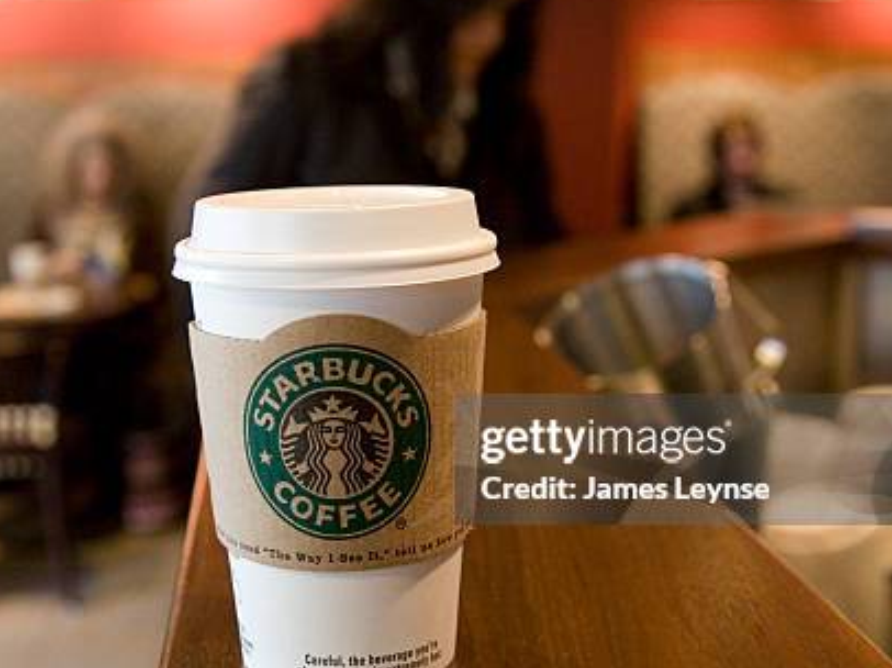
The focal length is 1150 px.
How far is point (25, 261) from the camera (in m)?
4.828
